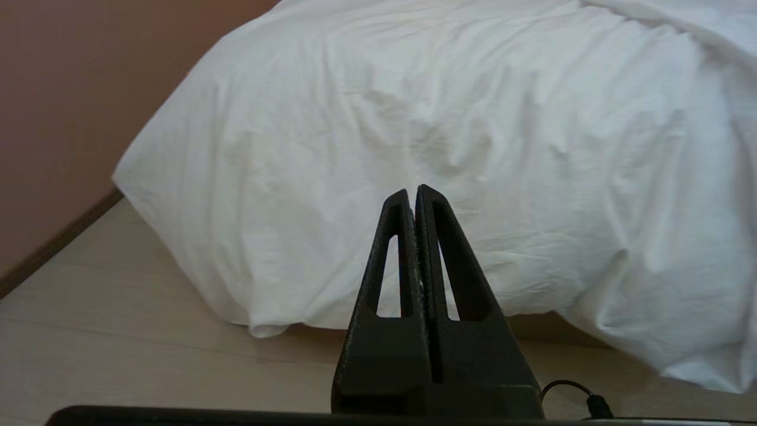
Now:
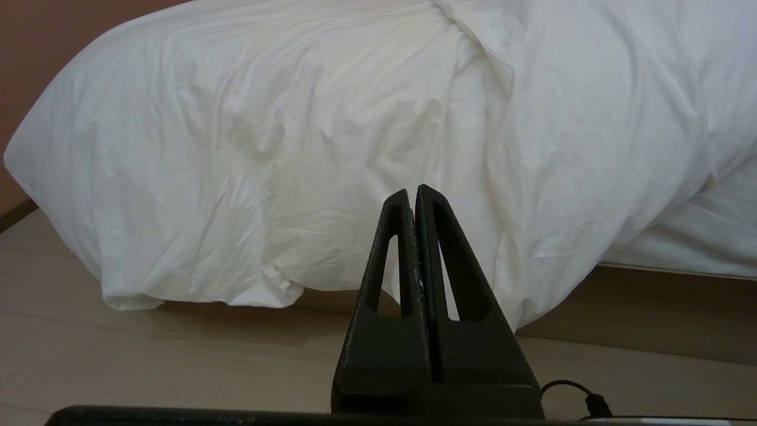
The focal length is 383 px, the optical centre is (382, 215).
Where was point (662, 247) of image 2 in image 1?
out of view
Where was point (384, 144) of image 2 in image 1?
[621, 159]
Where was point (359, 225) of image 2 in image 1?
[584, 249]
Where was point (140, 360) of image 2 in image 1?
[252, 386]
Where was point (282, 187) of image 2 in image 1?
[488, 206]
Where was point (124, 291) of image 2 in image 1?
[280, 320]
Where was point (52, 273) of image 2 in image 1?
[132, 289]
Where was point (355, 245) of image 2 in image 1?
[572, 270]
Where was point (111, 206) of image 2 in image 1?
[264, 225]
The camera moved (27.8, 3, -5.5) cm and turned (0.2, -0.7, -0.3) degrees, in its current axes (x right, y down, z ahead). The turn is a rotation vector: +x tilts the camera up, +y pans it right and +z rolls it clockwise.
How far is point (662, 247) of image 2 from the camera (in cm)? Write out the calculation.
In image 1: out of view, so can't triangulate
Depth ≈ 54.1 cm
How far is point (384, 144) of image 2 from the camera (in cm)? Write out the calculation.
In image 1: (621, 159)
Lens distortion: small
Without the rotation = (621, 159) rotated by (-0.2, 0.7, 0.3) degrees = (628, 161)
Disparity in x = 628 - 384 = 244 px
Pixels from centre = 628 - 382 = 246 px
Depth = (focal length * move right - pixels from centre * move ahead) / disparity = (383 * 27.8 - 246 * (-5.5)) / 244 = (10647.4 - (-1353)) / 244 = 12000.4 / 244 = 49.2 cm
